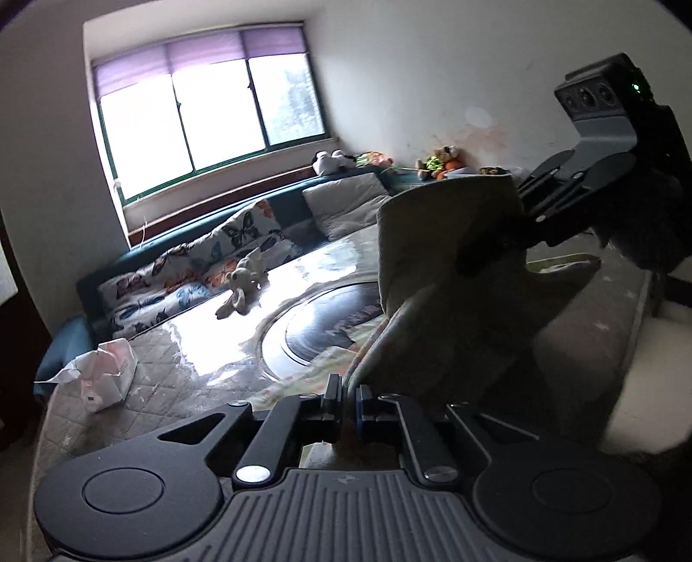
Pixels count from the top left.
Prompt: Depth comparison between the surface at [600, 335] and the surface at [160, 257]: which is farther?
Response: The surface at [160, 257]

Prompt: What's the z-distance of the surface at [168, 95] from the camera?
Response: 1.96 m

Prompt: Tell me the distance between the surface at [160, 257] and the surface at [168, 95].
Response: 1.60 m

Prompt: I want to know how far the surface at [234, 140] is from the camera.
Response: 2.45 m

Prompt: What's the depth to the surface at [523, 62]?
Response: 1.22 m

